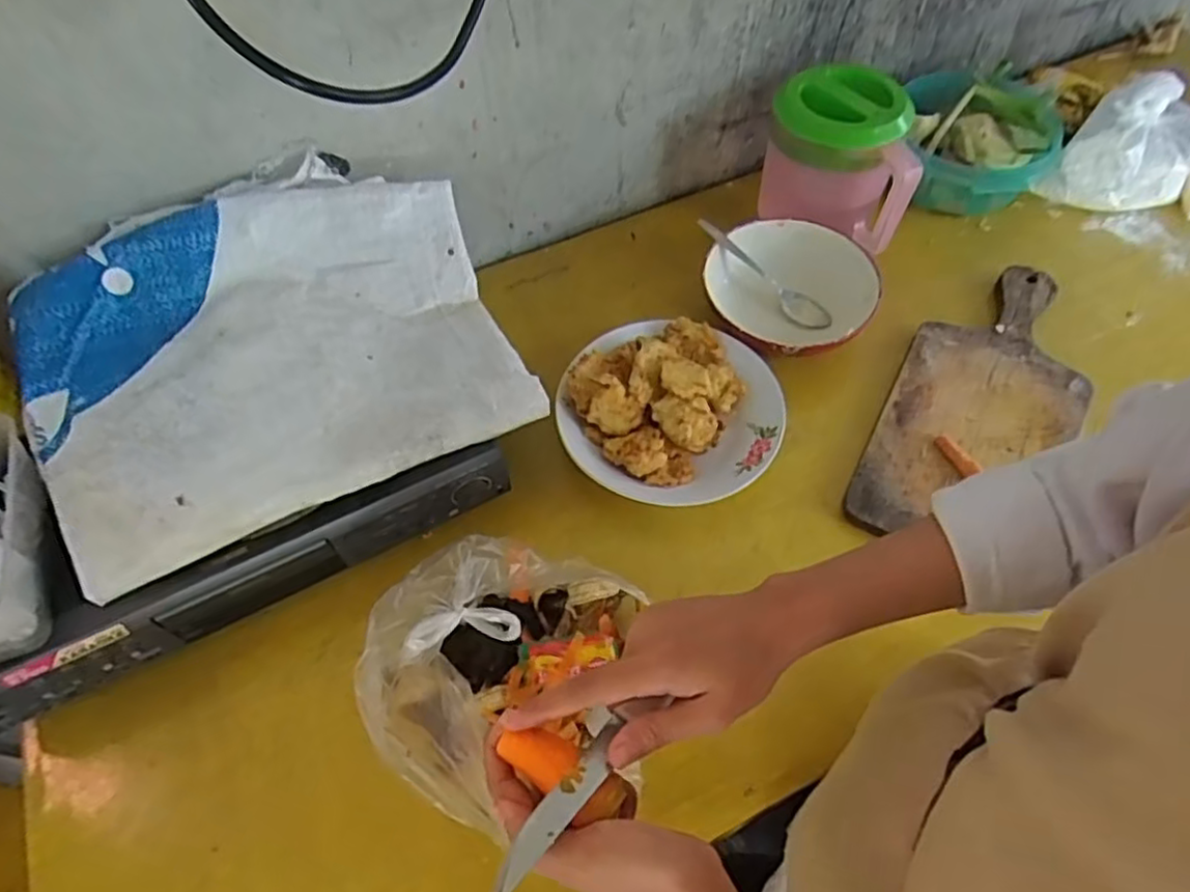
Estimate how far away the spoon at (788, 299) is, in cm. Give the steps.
Opposite edges: (698, 224), (831, 323)
Actual size across the view ~ 17.4 cm
Apparent size = sqrt((831 - 698)**2 + (323 - 224)**2) = 166 px
Focal length ~ 710 px
Distance = focal length * actual size / apparent size = 710 * 17.4 / 166 = 74.4 cm
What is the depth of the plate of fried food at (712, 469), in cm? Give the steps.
Opposite edges: (554, 413), (787, 413)
Actual size across the view ~ 21.7 cm
Apparent size = 787 - 554 = 233 px
Distance = focal length * actual size / apparent size = 710 * 21.7 / 233 = 66.1 cm
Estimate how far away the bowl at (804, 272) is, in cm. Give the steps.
Opposite edges: (703, 286), (881, 286)
Actual size across the view ~ 18.4 cm
Apparent size = 881 - 703 = 178 px
Distance = focal length * actual size / apparent size = 710 * 18.4 / 178 = 73.4 cm
